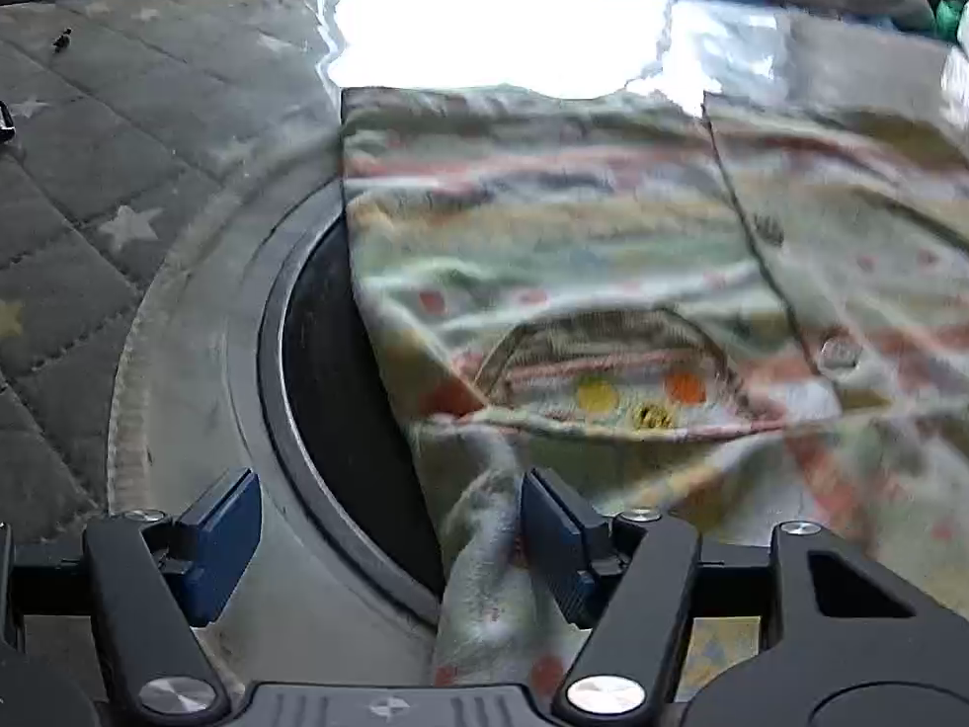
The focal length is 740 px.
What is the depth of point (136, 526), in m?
0.10
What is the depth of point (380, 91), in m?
0.33
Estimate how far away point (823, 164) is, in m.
0.30
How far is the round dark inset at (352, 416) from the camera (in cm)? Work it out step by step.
Actual size: about 2.7 cm
Endpoints: (298, 433), (389, 406)
Apparent size = sqrt((389 - 298)^2 + (433 - 406)^2) = 95 px
Depth = focal length * actual size / apparent size = 740 * 2.7 / 95 = 21.0 cm
